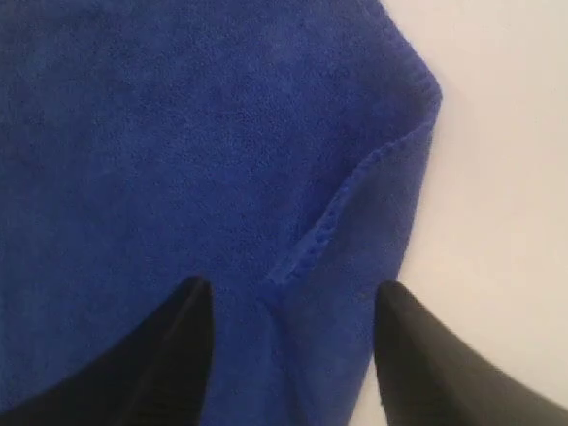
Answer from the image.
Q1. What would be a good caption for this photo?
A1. A gripper closes in on a folded blue cloth.

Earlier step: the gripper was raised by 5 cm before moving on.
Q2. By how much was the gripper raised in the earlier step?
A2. It was raised by 5 cm.

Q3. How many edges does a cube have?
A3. Twelve edges

Q4. How much distance separates the camera from the towel at 158,122? Answer in centimetres. Leave out the unit.
A4. 20.2

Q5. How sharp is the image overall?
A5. It is somewhat soft, and the dark shapes at the bottom are especially blurry.

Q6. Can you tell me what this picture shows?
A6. A dark blue piece of cloth with a folded edge lies on a pale surface, with two dark gripper fingers reaching in from the bottom.

